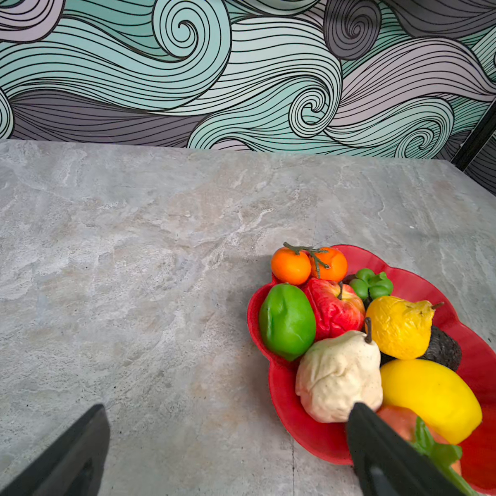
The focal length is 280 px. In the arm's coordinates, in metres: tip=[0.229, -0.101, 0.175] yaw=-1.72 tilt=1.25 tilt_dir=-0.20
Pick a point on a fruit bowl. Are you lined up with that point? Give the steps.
Fruit bowl: pixel (494, 457)
Going straight down, the gripper lands at: (193, 493)
Error right in the image ≈ 0.241 m
Error up in the image ≈ 0.017 m
Image right, in the arm's axes = (cos(yaw), sin(yaw)) = (cos(-1.72), sin(-1.72)) = (-0.149, -0.989)
Image up, in the arm's axes = (-sin(yaw), cos(yaw)) = (0.989, -0.149)
Move = error right × image right + error up × image up = 0.241 × (-0.149, -0.989) + 0.017 × (0.989, -0.149) = (-0.019, -0.241) m
Target = tip + move = (0.229, -0.101) + (-0.019, -0.241) = (0.210, -0.342) m
Distance to move = √((-0.019)² + (-0.241)²) = 0.242 m
Lined up (within 0.02 m)? 0.242 ≥ 0.02, so no
